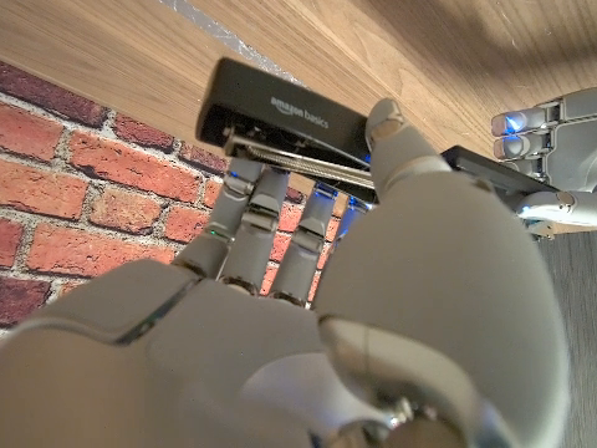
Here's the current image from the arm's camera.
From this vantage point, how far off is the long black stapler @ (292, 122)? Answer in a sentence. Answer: The estimated depth of the long black stapler @ (292, 122) from the camera is 12.0 centimetres.
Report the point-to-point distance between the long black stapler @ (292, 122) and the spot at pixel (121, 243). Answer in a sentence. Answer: The distance of the long black stapler @ (292, 122) from the spot at pixel (121, 243) is about 42.9 centimetres.
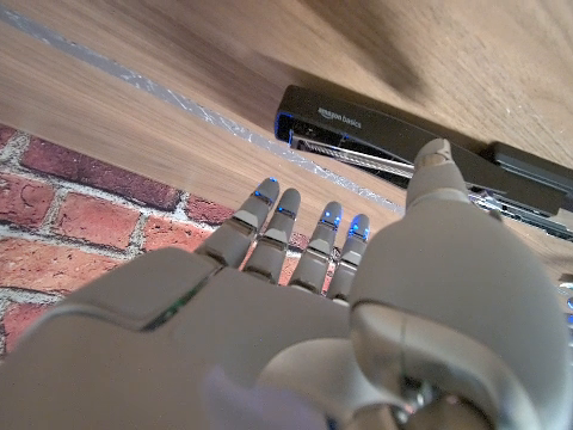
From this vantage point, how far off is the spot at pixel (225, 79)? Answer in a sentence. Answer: The estimated depth of the spot at pixel (225, 79) from the camera is 18.2 centimetres.
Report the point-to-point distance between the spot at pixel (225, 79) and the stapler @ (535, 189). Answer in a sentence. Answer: The distance of the spot at pixel (225, 79) from the stapler @ (535, 189) is about 21.5 centimetres.
